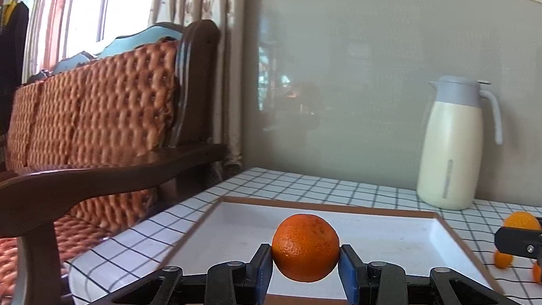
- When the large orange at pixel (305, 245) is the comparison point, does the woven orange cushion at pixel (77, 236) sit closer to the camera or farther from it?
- farther
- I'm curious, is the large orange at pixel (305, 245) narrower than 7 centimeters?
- yep
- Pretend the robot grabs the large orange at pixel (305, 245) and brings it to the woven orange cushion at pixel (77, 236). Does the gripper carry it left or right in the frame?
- left
